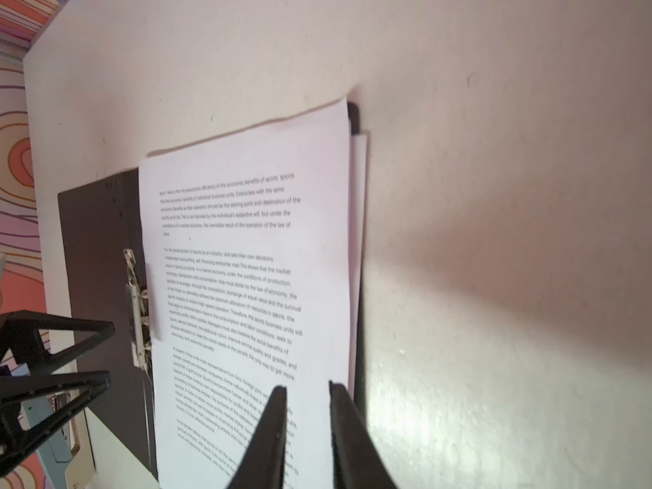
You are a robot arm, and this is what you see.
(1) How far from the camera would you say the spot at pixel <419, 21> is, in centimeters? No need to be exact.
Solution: About 12 cm.
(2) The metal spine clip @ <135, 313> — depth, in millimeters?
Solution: It's 263 mm away.
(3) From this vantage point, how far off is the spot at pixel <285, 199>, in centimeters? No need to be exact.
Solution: I'd estimate 16 cm.
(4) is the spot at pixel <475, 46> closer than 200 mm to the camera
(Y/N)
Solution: Y
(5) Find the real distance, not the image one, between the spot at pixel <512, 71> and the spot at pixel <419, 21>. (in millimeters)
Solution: Somewhere around 42 mm.
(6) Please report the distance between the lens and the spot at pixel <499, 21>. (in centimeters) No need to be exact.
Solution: I'd say 10 cm.
